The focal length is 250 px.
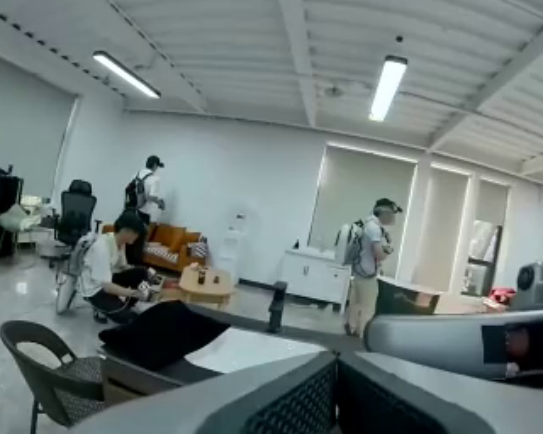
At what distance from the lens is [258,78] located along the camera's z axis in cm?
332.0

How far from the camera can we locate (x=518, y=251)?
3.25 meters

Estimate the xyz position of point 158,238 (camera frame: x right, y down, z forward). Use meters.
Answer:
(-1.970, 0.353, 4.464)

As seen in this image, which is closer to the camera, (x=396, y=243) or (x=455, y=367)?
(x=455, y=367)

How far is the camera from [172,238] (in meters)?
4.34

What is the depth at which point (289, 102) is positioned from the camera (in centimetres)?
383.9

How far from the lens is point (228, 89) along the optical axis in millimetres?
3827

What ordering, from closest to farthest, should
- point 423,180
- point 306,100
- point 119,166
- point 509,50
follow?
point 509,50, point 306,100, point 423,180, point 119,166

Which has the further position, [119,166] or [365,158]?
[119,166]

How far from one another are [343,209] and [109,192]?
4.42m

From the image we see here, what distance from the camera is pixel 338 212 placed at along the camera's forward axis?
4.13m

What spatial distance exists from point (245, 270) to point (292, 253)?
3.318 feet

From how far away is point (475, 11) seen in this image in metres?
1.20

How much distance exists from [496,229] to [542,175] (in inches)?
53.46

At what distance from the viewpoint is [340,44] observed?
2205 mm

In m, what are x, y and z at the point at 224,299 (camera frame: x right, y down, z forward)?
(-0.439, 0.739, 2.303)

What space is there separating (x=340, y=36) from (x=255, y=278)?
3589 mm

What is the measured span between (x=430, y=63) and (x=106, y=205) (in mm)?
5649

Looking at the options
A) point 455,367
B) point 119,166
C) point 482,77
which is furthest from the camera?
point 119,166

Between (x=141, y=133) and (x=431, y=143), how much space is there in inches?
205.31

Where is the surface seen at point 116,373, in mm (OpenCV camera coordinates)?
(-429, 399, 589)

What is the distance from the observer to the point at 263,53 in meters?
2.71

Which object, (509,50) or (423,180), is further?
(423,180)
